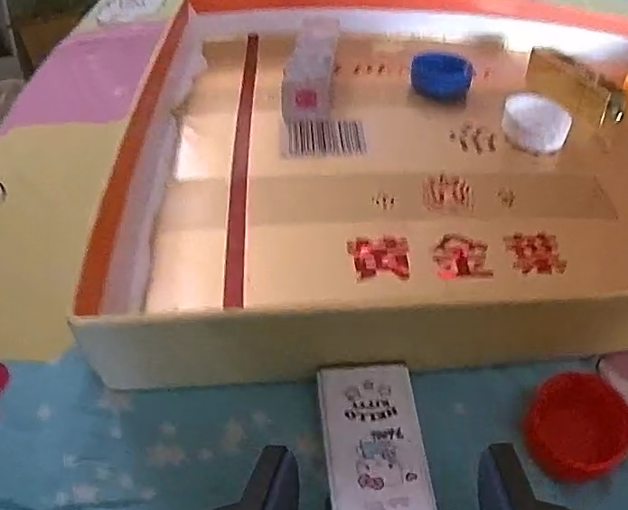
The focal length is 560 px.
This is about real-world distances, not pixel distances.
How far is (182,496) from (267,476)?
40 mm

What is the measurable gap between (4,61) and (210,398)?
195.9 centimetres

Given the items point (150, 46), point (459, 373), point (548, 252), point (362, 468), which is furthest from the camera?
point (150, 46)

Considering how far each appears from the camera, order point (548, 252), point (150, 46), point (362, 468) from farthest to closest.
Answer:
1. point (150, 46)
2. point (548, 252)
3. point (362, 468)

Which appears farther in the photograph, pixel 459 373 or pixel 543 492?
pixel 459 373

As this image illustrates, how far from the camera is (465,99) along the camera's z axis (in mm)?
254

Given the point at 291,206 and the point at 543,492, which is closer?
the point at 543,492

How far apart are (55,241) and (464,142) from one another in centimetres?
16.9

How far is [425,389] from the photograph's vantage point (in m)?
0.149

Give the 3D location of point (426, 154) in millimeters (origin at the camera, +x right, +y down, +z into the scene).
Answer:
(45, -41, 221)

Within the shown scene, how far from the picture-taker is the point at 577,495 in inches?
4.88

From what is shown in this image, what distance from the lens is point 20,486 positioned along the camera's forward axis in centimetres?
12.6

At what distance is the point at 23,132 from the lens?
0.242 m

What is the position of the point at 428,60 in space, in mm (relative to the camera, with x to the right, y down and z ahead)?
(54, -98, 261)

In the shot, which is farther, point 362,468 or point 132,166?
point 132,166

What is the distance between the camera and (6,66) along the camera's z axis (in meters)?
1.639

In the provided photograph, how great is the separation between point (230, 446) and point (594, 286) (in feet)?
0.427

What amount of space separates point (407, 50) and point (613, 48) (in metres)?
0.139

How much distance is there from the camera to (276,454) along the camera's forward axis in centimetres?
10.9

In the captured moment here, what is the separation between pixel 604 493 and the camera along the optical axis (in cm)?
12.4

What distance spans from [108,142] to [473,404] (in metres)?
0.187

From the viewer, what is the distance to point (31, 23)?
1.547 m

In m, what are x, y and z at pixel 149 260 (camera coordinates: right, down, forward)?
(-0.056, 0.001, 0.182)
